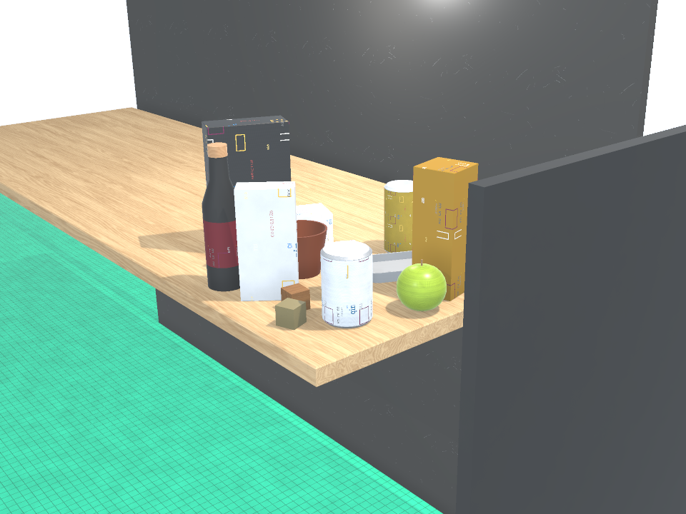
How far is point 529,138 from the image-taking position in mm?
1605

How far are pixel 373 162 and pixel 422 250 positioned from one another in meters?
0.71

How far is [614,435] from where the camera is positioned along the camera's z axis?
3.547 ft

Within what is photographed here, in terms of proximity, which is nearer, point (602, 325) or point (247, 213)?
point (602, 325)

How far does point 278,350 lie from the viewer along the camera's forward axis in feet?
3.84

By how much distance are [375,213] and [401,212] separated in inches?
10.35

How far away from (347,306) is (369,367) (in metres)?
1.01

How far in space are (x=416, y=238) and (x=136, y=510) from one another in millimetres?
1220

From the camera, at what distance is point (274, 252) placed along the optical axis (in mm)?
1285

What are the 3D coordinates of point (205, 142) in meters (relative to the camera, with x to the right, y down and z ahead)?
(-0.237, -0.198, 1.464)

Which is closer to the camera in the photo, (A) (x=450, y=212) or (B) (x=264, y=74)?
(A) (x=450, y=212)

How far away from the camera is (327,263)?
3.903 feet

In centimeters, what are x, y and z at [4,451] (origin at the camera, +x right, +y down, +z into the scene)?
(-94.5, 54.4, 237.2)

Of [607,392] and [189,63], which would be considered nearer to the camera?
[607,392]

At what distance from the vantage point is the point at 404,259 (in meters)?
1.46

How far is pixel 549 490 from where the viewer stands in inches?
39.93

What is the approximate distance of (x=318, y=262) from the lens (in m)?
1.40
